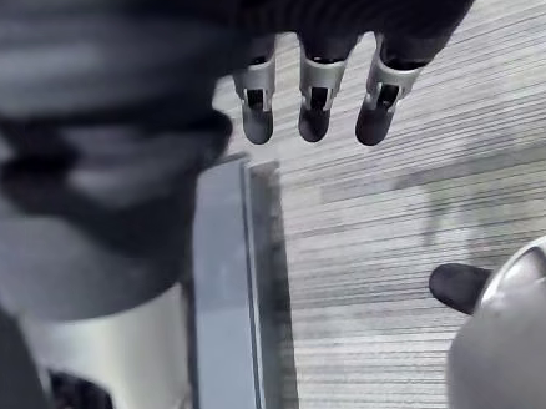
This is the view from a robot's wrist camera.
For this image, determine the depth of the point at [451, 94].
About 61.9cm
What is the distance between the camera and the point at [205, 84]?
About 5.3cm
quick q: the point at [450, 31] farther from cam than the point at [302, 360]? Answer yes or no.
No
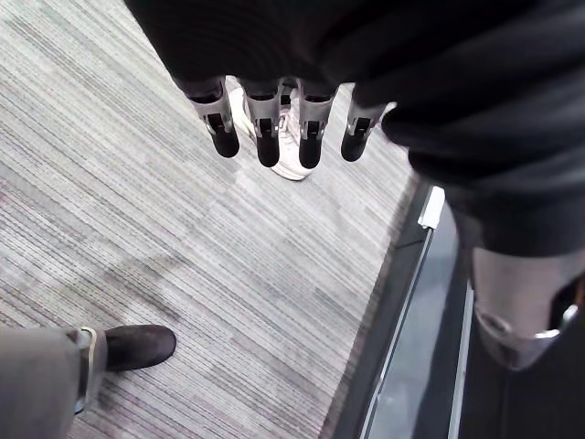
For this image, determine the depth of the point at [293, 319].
About 60.6cm
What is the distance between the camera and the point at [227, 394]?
About 51.0cm
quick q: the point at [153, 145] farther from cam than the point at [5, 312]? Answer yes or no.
Yes
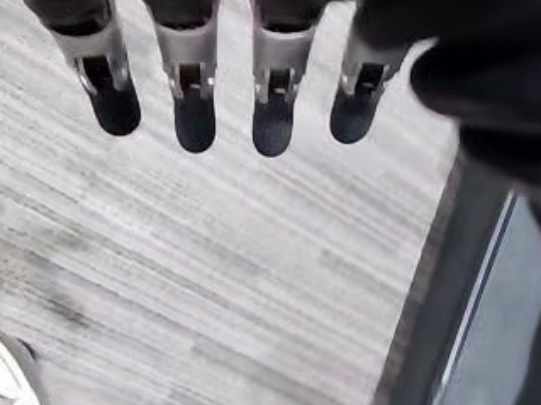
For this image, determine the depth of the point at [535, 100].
About 6.4cm
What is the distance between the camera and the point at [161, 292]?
About 60.0cm
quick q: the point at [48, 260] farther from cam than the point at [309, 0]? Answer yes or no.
Yes
